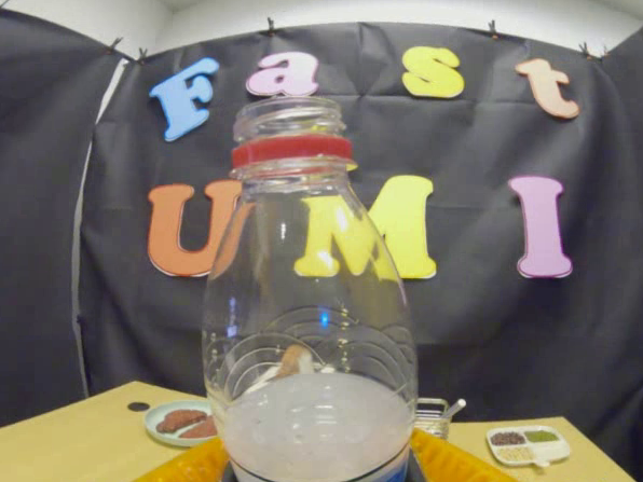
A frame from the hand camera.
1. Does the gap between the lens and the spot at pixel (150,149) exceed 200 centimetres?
Nope.
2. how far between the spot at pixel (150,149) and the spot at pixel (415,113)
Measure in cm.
89.8 centimetres.
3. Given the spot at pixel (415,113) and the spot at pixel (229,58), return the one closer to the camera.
The spot at pixel (415,113).
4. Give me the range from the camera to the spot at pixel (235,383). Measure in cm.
8.8 centimetres.
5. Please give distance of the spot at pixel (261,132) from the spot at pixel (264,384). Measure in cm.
8.1 centimetres.
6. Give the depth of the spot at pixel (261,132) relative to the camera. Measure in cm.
9.9 centimetres.
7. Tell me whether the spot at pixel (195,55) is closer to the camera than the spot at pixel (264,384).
Nope.
